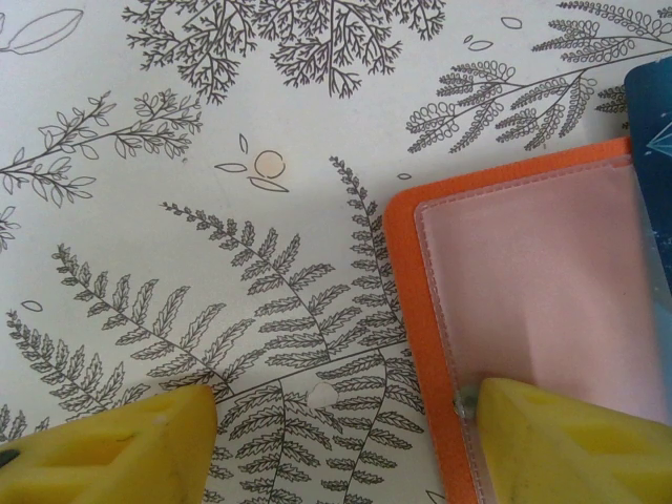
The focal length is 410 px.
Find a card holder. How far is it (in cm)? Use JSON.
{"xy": [521, 270], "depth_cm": 9.8}
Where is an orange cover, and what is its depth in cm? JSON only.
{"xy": [400, 214], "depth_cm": 9.6}
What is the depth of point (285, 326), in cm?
10.0
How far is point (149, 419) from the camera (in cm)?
7.4
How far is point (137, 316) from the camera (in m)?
0.100
